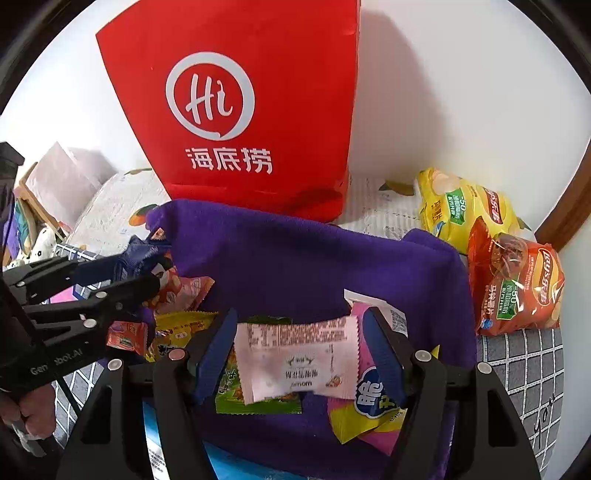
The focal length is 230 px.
How far apart, point to point, are the tall red paper bag at (255, 111) and the pale pink snack packet at (299, 360) (cm)? A rough figure will do. Use a full sentence. -> The distance from the tall red paper bag at (255, 111) to the pale pink snack packet at (299, 360) is 17 cm.
Work out how far the surface at (463, 139) is from the camera's viewpoint. Give it in cm. A rough figure will do. Use a full sentence. -> The surface at (463, 139) lies at roughly 22 cm from the camera.
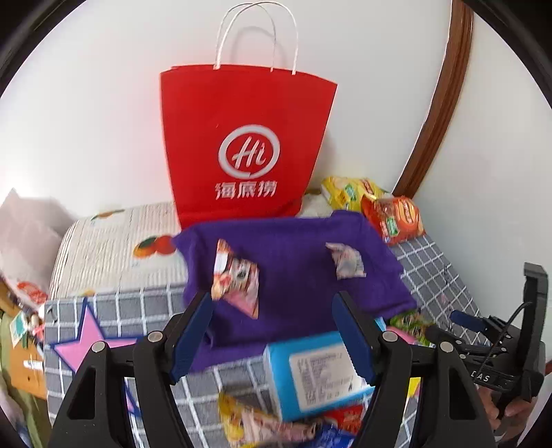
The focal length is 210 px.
How far apart, point to point, are the pink-orange snack packet at (236, 275) and the purple cloth at (293, 262) (cm)? A rough figure will do. Use a full sentence. -> The distance from the pink-orange snack packet at (236, 275) to the purple cloth at (293, 262) is 13 cm.
Work out how far the pink-orange snack packet at (236, 275) is from the camera's viewpoint. Give it in cm. A rough figure will do. Use a full sentence. -> The pink-orange snack packet at (236, 275) lies at roughly 24 cm from the camera.
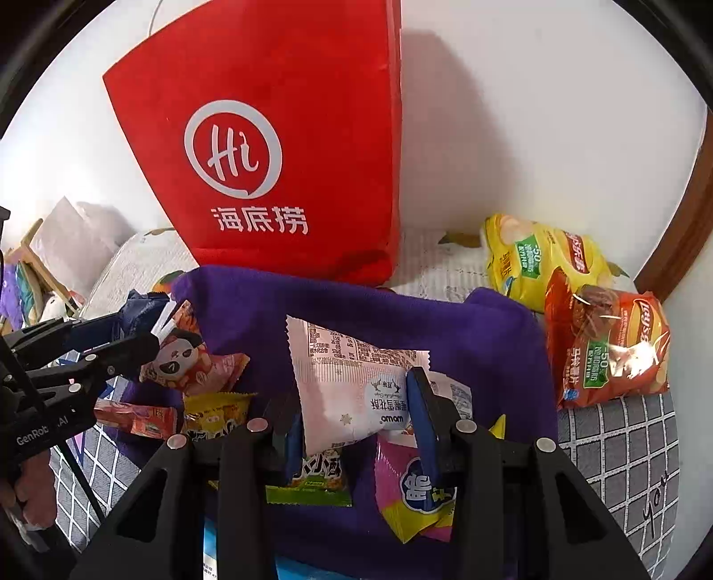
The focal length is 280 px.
How far apart, point to point, are the yellow chips bag at (534, 258) and the surface at (276, 151) (cm)? A rough figure will do. Use a full sentence. -> The distance from the yellow chips bag at (534, 258) to the surface at (276, 151) is 23 cm.
Work out how far the yellow chips bag at (534, 258) is from the camera's viewpoint. Give it in cm. A rough figure will do. Use a full sentence. -> The yellow chips bag at (534, 258) lies at roughly 22 cm from the camera.
